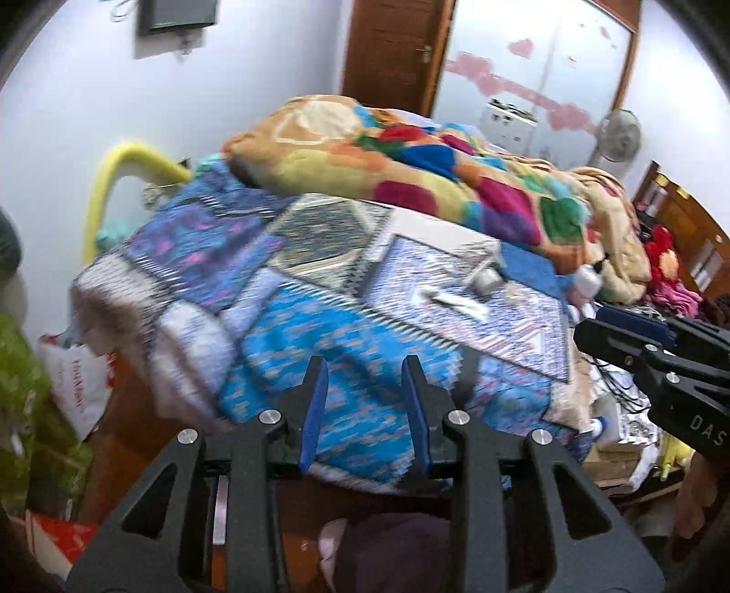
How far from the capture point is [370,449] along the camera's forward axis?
0.309 meters

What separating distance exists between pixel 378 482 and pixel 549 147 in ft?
8.115

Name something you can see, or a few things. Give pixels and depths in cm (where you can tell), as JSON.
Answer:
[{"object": "small crumpled grey-white wad", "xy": [485, 278], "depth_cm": 38.3}, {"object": "brown wooden door", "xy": [393, 50]}, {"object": "flat white strip", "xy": [451, 301], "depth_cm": 38.6}, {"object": "yellow curved tube", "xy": [128, 153]}, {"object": "bed", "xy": [346, 346], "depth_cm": 32.2}]

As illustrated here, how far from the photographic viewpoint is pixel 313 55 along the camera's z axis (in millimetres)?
1692

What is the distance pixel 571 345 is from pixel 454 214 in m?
0.356

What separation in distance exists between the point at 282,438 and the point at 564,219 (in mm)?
719

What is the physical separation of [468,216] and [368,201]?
215 mm

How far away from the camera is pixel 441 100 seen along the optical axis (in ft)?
5.588

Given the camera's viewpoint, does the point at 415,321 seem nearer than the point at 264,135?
Yes

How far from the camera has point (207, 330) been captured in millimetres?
298

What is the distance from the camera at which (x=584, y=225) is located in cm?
55.5

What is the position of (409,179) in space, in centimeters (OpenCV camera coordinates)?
(9.4, -24.5, 55.8)

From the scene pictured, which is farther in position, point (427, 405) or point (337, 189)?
point (337, 189)

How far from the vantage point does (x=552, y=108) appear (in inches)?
56.93

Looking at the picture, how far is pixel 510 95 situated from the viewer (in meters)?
1.500

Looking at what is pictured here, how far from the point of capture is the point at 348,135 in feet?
2.118

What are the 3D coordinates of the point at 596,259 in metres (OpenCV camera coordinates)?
(0.600, -0.090, 0.543)

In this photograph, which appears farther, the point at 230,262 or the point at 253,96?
the point at 253,96
